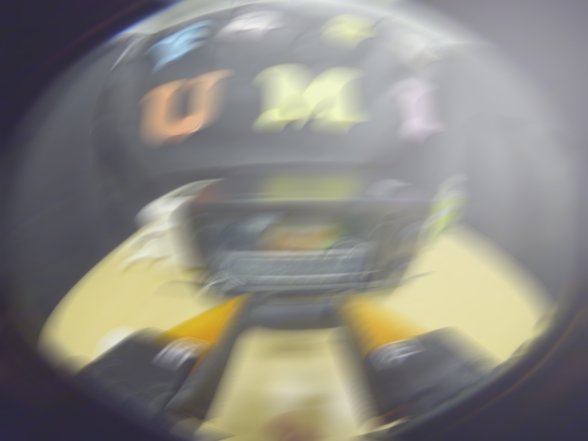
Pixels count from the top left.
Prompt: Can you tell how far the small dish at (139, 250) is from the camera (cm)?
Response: 37.3 cm

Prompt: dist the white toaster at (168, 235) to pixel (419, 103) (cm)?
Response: 102.0 cm

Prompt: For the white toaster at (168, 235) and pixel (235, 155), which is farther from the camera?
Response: pixel (235, 155)

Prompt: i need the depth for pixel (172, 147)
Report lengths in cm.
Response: 57.6 cm

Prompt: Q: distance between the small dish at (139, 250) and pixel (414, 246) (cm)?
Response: 55.0 cm

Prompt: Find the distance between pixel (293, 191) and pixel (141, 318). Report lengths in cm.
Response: 31.8 cm

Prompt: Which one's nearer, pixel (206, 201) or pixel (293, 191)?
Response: pixel (206, 201)

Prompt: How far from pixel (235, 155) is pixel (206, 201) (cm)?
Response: 45.6 cm

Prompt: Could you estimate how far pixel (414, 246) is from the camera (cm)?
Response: 23.0 cm

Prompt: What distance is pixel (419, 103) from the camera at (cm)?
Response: 58.6 cm

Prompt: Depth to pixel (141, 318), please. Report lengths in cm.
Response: 20.0 cm

